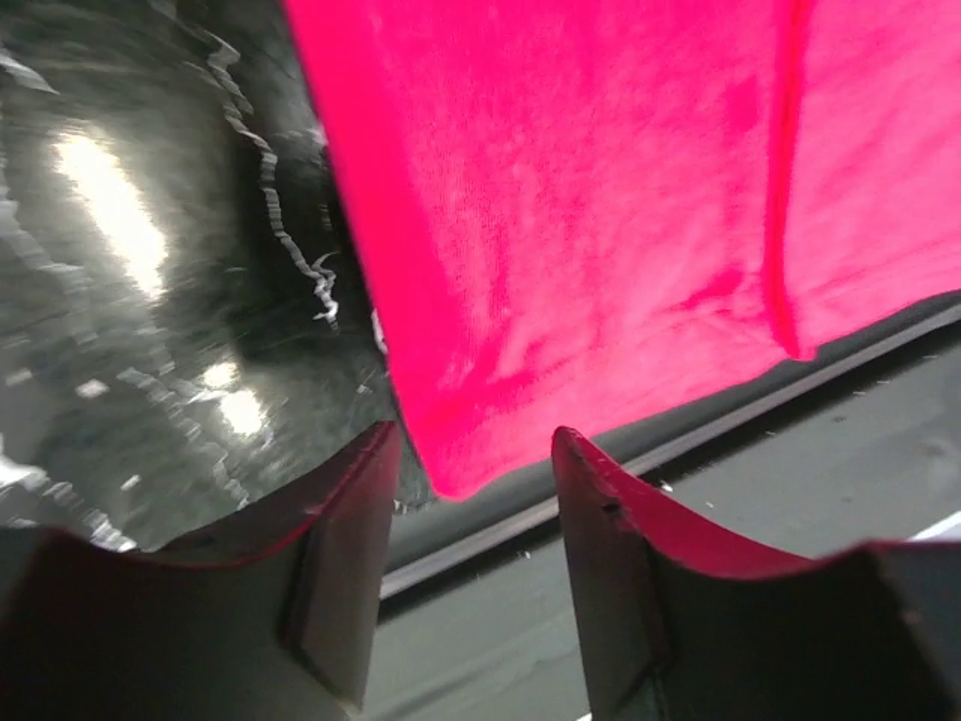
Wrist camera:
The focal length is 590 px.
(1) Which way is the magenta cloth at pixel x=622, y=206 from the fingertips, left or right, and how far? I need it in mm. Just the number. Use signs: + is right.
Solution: 42
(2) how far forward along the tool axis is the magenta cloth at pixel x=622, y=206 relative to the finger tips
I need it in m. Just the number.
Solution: 0.062
